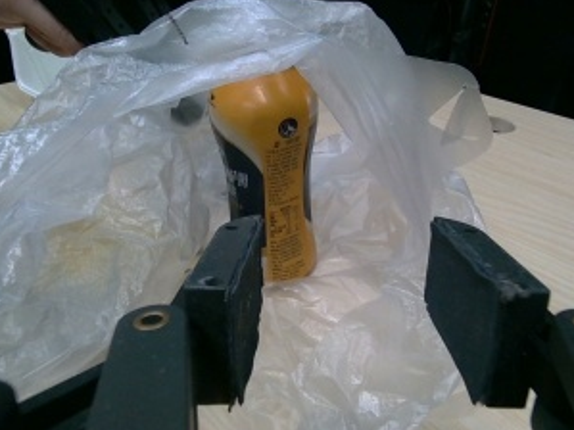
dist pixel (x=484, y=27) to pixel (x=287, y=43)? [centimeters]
roughly 177.8 cm

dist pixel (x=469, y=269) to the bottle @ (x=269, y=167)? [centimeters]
roughly 14.9 cm

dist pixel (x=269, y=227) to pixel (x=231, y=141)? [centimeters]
roughly 5.7 cm

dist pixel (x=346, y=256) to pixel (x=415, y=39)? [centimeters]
roughly 145.4 cm

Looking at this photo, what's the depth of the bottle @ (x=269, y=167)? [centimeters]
That's 21.7 cm.

